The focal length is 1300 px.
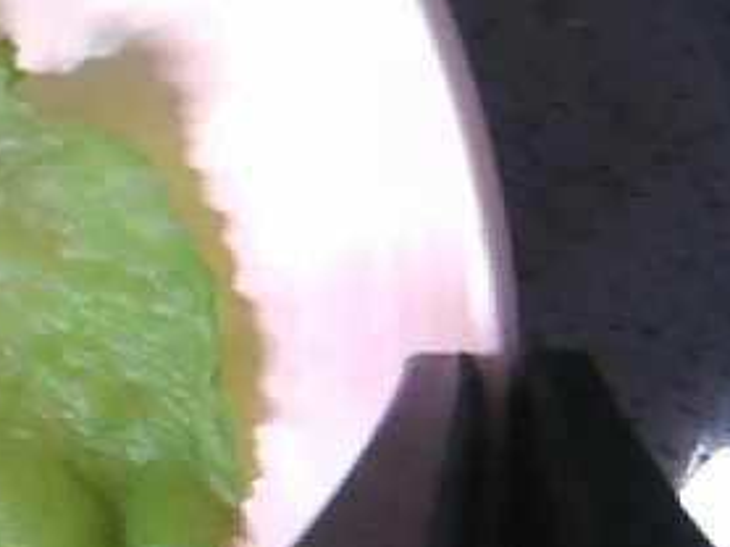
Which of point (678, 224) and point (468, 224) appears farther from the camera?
point (678, 224)

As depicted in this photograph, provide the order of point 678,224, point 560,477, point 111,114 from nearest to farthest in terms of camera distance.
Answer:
point 560,477 → point 111,114 → point 678,224

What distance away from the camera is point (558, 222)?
0.198 metres

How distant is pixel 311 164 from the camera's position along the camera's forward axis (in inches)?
5.88

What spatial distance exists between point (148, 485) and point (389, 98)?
0.063m

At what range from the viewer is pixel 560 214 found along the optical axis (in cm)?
19.8

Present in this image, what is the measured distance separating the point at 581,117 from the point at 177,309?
0.225ft

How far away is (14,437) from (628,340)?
88 mm

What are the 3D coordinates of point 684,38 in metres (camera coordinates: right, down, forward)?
(0.047, -0.034, 0.187)

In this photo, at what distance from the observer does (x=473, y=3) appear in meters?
0.201

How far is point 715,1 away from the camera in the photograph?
0.184 metres

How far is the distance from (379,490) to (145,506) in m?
0.084

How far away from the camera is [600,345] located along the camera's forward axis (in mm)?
199

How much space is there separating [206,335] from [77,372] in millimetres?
17

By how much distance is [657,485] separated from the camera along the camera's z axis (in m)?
0.093

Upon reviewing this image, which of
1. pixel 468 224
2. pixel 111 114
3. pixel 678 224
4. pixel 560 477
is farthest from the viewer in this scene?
pixel 678 224

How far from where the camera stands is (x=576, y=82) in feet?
0.639

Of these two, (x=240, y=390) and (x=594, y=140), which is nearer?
(x=240, y=390)

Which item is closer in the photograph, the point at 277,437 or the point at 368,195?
the point at 368,195

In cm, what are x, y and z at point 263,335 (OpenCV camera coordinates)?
(-1.2, 0.8, 16.6)

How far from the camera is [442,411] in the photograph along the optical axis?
0.342 feet

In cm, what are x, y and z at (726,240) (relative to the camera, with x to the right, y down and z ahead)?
(5.3, -0.5, 18.8)

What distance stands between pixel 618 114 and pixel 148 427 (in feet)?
0.264
